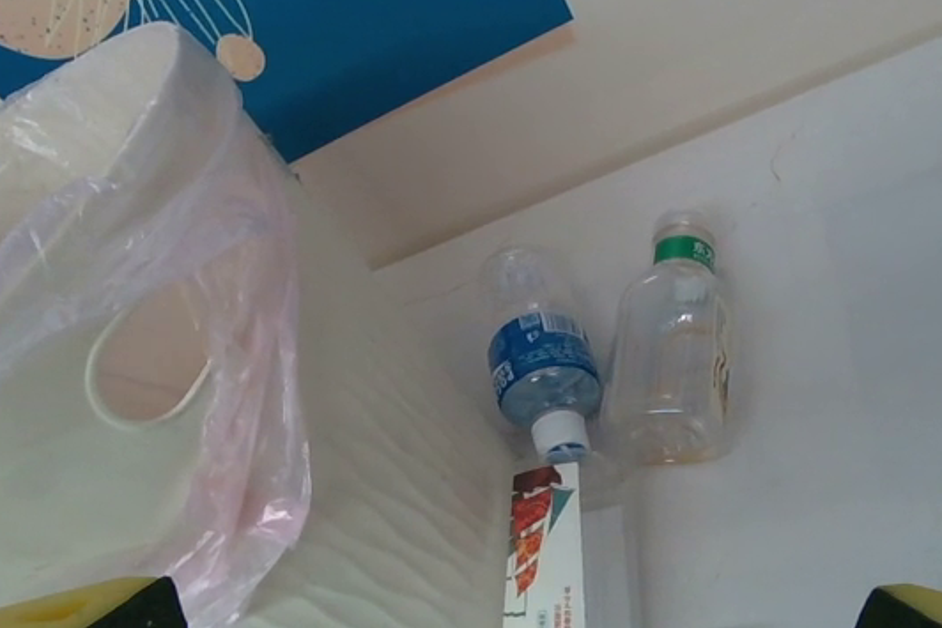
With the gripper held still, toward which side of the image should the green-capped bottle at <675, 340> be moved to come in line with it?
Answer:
left
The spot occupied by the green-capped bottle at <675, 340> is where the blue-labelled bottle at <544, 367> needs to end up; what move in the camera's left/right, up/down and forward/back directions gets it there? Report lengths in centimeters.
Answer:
7.2 right; 1.5 up; 1.6 back
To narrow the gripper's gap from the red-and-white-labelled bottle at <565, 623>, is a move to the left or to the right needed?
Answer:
right
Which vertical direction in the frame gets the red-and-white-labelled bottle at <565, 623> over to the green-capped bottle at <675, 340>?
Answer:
up
